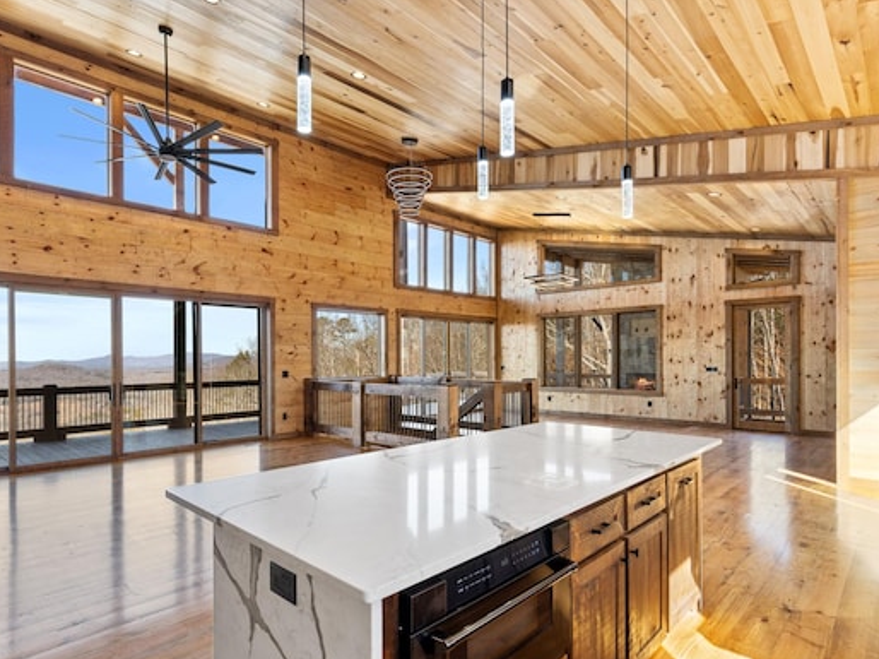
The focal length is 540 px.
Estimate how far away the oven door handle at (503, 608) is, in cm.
126.6
